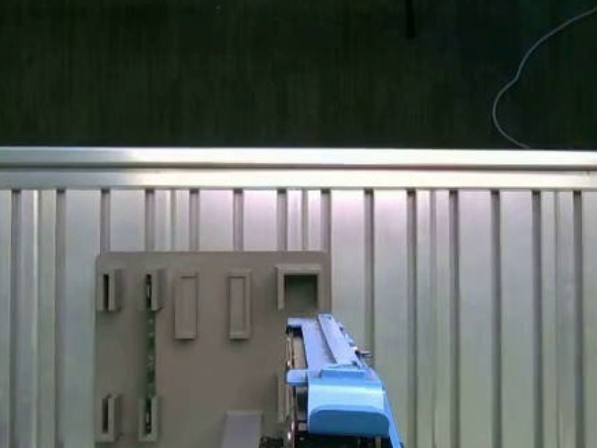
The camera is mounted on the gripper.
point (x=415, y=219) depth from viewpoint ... 50.2 centimetres.
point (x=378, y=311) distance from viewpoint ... 49.5 centimetres.
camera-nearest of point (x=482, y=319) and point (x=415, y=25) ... Point (x=482, y=319).
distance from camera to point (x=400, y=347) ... 49.5 centimetres.
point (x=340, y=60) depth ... 133.7 centimetres.
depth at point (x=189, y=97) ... 131.6 centimetres.
